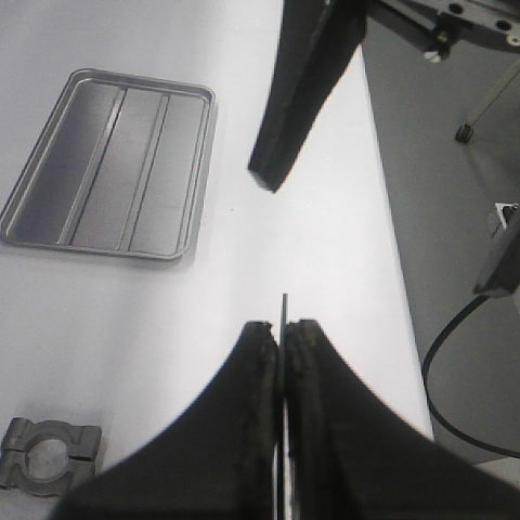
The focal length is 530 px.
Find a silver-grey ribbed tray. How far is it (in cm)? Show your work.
Position in the image: (112, 181)
Opposite edges: (33, 153), (203, 180)
Span in pixels = sqrt((203 - 33)^2 + (180 - 153)^2) = 172 px
Real span: about 14.9 cm
Depth = focal length * real span / span in pixels = 530 * 14.9 / 172 = 45.9 cm
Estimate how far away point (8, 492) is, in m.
0.302
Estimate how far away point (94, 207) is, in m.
0.448
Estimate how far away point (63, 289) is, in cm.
39.5
